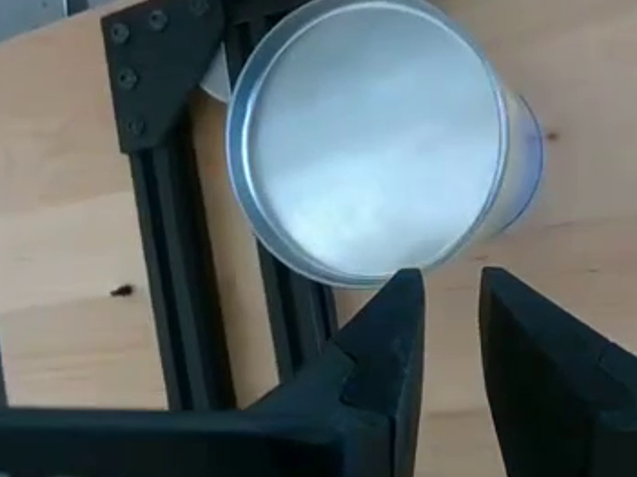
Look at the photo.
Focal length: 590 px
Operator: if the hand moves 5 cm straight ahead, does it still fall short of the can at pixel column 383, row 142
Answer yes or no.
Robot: no
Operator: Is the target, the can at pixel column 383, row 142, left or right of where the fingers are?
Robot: left
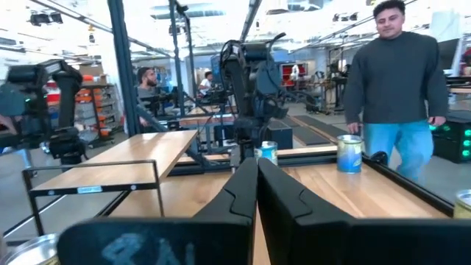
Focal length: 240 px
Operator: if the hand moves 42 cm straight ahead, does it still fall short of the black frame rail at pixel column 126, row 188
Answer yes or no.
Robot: no
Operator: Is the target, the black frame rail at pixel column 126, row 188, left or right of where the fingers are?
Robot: left
